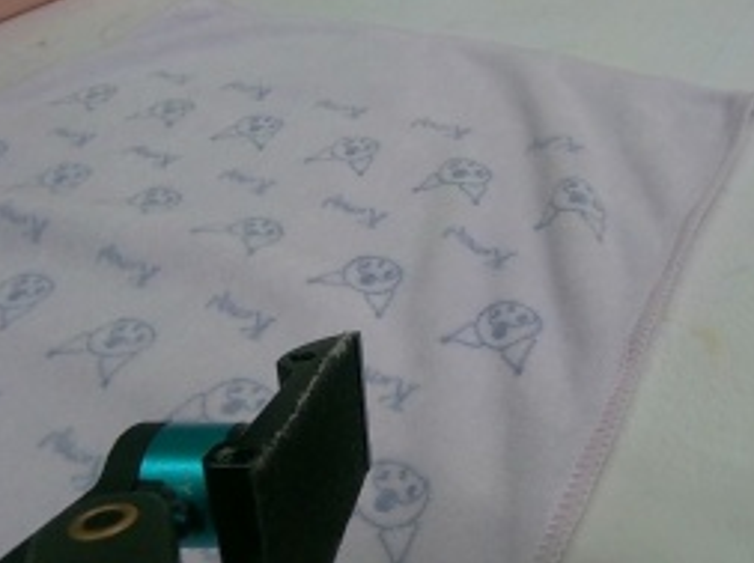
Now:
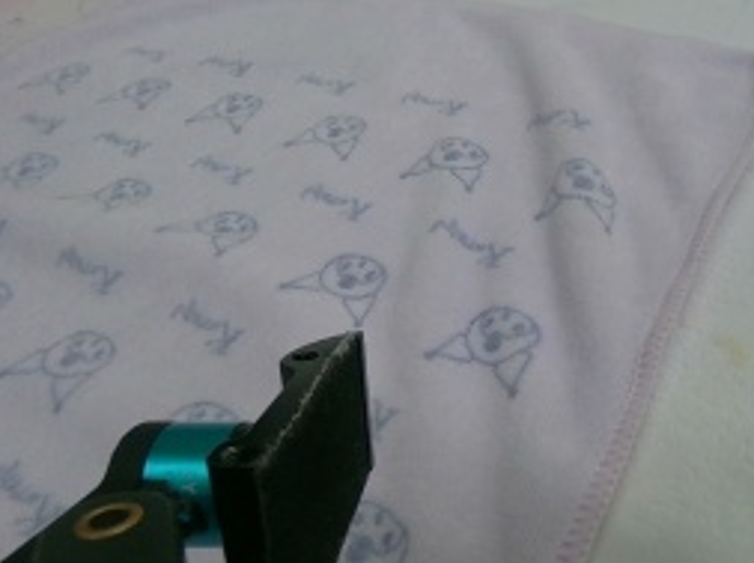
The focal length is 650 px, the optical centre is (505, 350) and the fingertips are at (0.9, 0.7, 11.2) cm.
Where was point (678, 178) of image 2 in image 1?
[660, 196]
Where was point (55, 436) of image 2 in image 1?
[104, 406]
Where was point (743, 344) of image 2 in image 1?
[717, 334]
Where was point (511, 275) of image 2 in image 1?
[514, 275]
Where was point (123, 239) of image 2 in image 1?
[159, 239]
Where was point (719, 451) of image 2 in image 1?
[697, 421]
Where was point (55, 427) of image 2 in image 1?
[103, 399]
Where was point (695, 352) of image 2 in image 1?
[676, 341]
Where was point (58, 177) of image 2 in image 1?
[93, 184]
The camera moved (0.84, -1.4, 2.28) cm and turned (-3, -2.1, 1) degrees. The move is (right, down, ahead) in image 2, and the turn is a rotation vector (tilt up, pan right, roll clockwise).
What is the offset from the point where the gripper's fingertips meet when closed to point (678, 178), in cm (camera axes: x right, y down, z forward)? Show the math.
Match in image 1: (660, 196)
Lens distortion: small
Corrected for the turn = (660, 196) rotated by (3, 2.1, -1) degrees = (685, 155)
Shift in y = 155 - 178 = -23 px
Pixels from centre = 155 - 350 = -195 px
Depth = (focal length · move down - pixels from centre · move ahead) / shift = (650 · (-1.4) - (-195) · 2.28) / (-23) = (-910 - (-444.6)) / (-23) = -465.4 / (-23) = 20.2 cm
Right of the camera = (x - centre x) · depth / focal length = (678 - 505) · 20.2 / 650 = 5.4 cm
Down from the camera = (y - centre y) · depth / focal length = (178 - 350) · 20.2 / 650 = -5.3 cm
Offset = (right, down, depth) - fingertips = (5.4, -5.3, 20.2) - (0.9, 0.7, 11.2) = (4.5, -6.0, 9.0) cm
Between the fingers? no
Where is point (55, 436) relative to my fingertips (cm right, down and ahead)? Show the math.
Match in image 1: (104, 406)
Lens distortion: small
Corrected for the turn = (104, 406) rotated by (3, 2.1, -1) degrees = (138, 378)
Shift in x = 138 - 55 = 83 px
Pixels from centre = 138 - 505 = -367 px
Depth = (focal length · move right - pixels from centre · move ahead) / shift = (650 · 0.84 - (-367) · 2.28) / 83 = (546 - (-836.76)) / 83 = 1382.76 / 83 = 16.7 cm
Right of the camera = (x - centre x) · depth / focal length = (55 - 505) · 16.7 / 650 = -11.6 cm
Down from the camera = (y - centre y) · depth / focal length = (436 - 350) · 16.7 / 650 = 2.2 cm
Offset = (right, down, depth) - fingertips = (-11.6, 2.2, 16.7) - (0.9, 0.7, 11.2) = (-12.5, 1.5, 5.5) cm
Between the fingers? no
